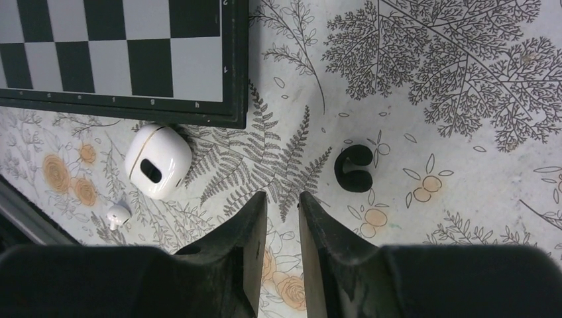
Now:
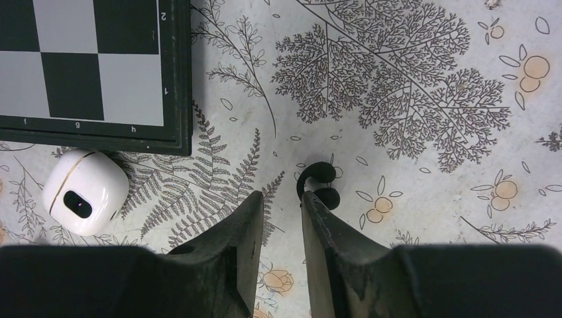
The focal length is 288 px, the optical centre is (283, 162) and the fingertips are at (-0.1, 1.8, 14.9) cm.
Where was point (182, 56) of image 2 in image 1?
[240, 37]
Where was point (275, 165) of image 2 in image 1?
[323, 141]
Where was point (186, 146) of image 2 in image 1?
[241, 120]
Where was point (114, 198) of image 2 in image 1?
[180, 167]
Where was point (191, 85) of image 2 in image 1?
[248, 64]
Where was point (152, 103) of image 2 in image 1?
[213, 81]
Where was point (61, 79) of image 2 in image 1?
[141, 63]
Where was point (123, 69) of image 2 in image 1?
[190, 52]
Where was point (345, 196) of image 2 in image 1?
[392, 174]
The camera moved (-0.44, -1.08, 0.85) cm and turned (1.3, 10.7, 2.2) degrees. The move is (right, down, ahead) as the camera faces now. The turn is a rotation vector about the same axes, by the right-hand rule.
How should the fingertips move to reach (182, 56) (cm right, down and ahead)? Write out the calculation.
In image 1: (240, 37)
Lens distortion: small
With the camera's turn undone = (240, 37) rotated by (-1.3, -10.7, -2.2) degrees = (179, 42)
Parallax in y = 42 − 56 = -14 px
Pixels from centre = 42 − 162 = -120 px
Depth = (focal length × move down − pixels from centre × move ahead) / parallax = (288 × (-1.08) − (-120) × 0.85) / (-14) = (-311.04 − (-102)) / (-14) = -209.04 / (-14) = 14.9 cm
Right of the camera = (x − centre x) × depth / focal length = (182 − 283) × 14.9 / 288 = -5.2 cm
Down from the camera = (y − centre y) × depth / focal length = (56 − 162) × 14.9 / 288 = -5.5 cm
Offset = (right, down, depth) − fingertips = (-5.2, -5.5, 14.9) − (-0.1, 1.8, 14.9) = (-5.1, -7.3, 0.0) cm
Is that point where the fingertips would close? no
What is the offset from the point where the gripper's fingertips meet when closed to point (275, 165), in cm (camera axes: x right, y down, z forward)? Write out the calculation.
In image 1: (323, 141)
Lens distortion: small
With the camera's turn undone = (323, 141) rotated by (-1.3, -10.7, -2.2) degrees = (268, 147)
Parallax in y = 147 − 165 = -18 px
Pixels from centre = 147 − 162 = -15 px
Depth = (focal length × move down − pixels from centre × move ahead) / parallax = (288 × (-1.08) − (-15) × 0.85) / (-18) = (-311.04 − (-12.75)) / (-18) = -298.29 / (-18) = 16.6 cm
Right of the camera = (x − centre x) × depth / focal length = (275 − 283) × 16.6 / 288 = -0.5 cm
Down from the camera = (y − centre y) × depth / focal length = (165 − 162) × 16.6 / 288 = 0.2 cm
Offset = (right, down, depth) − fingertips = (-0.5, 0.2, 16.6) − (-0.1, 1.8, 14.9) = (-0.4, -1.6, 1.7) cm
Is that point where the fingertips would close? no
